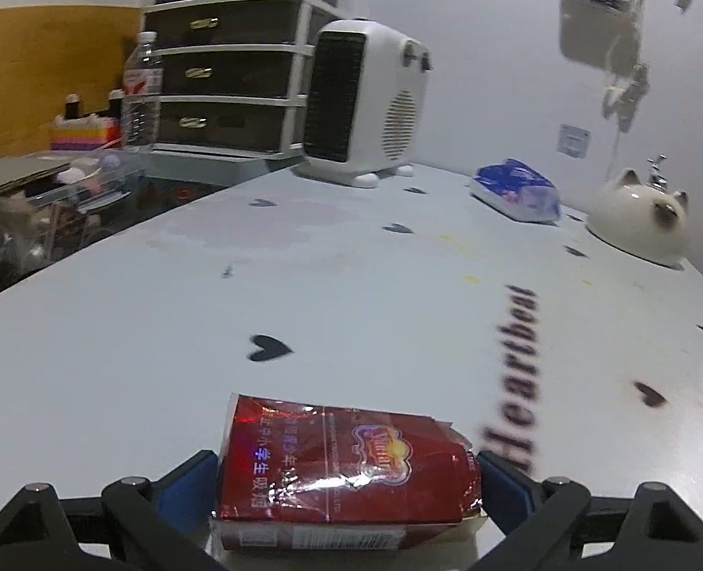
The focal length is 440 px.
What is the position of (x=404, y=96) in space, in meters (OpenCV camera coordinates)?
(0.077, -0.283, 0.612)

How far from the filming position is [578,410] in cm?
22.4

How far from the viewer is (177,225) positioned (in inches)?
15.62

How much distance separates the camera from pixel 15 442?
14.7cm

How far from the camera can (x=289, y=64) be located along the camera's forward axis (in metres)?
0.630

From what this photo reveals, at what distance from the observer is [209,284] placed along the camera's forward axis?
300 millimetres

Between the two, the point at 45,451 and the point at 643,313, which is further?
the point at 643,313

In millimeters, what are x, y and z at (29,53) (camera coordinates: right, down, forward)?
(-648, -517, 639)

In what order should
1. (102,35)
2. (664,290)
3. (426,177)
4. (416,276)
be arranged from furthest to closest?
(102,35) > (426,177) > (664,290) > (416,276)

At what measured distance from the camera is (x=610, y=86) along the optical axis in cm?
64.9

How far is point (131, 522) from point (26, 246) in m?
0.605

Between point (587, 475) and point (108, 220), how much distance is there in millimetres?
654

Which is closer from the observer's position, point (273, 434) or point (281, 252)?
point (273, 434)

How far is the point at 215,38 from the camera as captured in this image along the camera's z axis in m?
0.637

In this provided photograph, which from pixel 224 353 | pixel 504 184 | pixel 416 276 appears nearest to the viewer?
pixel 224 353

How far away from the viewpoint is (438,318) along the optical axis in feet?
0.971

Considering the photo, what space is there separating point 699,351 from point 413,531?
379 millimetres

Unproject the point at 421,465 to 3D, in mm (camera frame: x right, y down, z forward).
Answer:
(21, 53, 124)

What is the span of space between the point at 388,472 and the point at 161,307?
199 millimetres

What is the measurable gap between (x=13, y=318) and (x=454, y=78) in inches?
30.84

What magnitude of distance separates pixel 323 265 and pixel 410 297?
2.95 inches

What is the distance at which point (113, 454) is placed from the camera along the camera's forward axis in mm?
156

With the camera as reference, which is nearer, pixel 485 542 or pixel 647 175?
pixel 485 542
